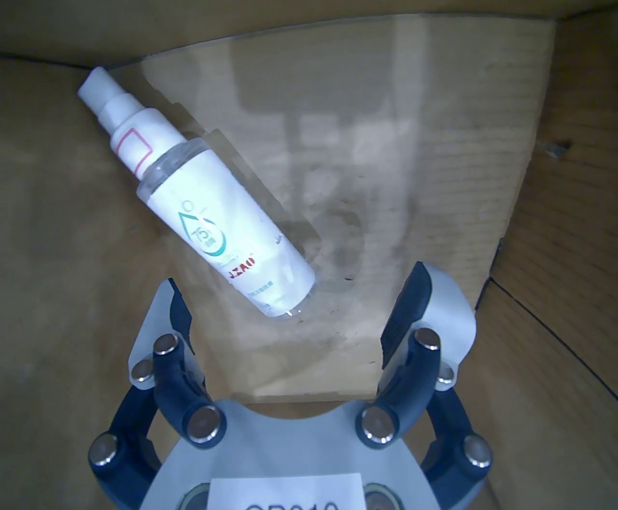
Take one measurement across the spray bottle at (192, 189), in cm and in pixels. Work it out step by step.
True size ≈ 14.2 cm
Opposite edges: (84, 81), (303, 300)
Apparent size = √((303 − 84)² + (300 − 81)²) = 310 px
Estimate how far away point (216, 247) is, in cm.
11.0
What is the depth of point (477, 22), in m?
0.093
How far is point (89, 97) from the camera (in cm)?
9.3
